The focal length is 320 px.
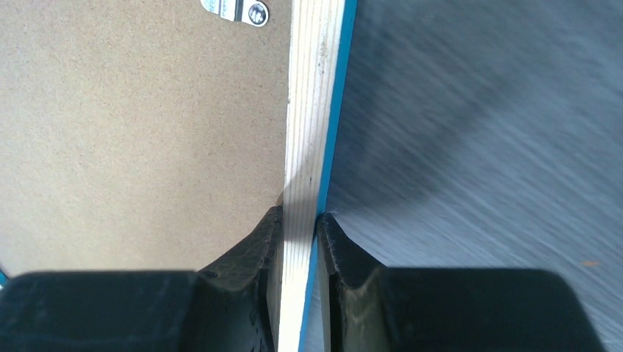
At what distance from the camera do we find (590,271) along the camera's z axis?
0.13m

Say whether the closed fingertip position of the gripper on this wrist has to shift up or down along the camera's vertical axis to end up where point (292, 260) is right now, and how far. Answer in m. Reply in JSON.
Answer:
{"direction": "down", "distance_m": 0.022}

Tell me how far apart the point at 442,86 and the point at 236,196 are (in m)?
0.10

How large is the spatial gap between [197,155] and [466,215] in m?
0.12

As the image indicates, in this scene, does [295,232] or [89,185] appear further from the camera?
[89,185]

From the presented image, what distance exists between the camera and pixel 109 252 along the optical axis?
0.768 feet

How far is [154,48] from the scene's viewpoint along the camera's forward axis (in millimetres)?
125

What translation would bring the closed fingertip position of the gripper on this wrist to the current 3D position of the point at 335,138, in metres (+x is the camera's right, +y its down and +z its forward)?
(0.014, -0.034, -0.026)

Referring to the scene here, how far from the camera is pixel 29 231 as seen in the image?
251 millimetres

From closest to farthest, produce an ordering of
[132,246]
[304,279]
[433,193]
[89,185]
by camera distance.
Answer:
[433,193], [304,279], [89,185], [132,246]

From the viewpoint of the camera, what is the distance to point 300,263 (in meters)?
0.16

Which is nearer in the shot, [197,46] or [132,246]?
[197,46]

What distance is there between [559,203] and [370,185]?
0.07 meters

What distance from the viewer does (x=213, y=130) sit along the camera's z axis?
0.14 metres

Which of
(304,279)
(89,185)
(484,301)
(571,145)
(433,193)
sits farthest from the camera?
(89,185)

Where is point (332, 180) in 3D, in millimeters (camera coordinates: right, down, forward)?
(11, 0, 142)

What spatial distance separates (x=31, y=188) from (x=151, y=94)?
14.8 cm

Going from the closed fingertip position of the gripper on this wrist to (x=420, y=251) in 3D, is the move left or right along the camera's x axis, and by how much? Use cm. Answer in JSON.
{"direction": "right", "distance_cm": 5.7}

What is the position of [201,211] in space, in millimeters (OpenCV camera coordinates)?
(-58, 17, 175)

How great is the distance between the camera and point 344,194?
0.472 ft

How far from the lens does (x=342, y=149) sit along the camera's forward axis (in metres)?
0.13

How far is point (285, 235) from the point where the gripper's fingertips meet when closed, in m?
0.01

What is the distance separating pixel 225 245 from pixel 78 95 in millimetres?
107

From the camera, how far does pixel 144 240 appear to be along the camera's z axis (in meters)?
0.21

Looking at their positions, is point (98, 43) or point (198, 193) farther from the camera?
point (198, 193)

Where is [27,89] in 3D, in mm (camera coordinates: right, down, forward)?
(-142, -46, 159)

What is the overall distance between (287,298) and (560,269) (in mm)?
130
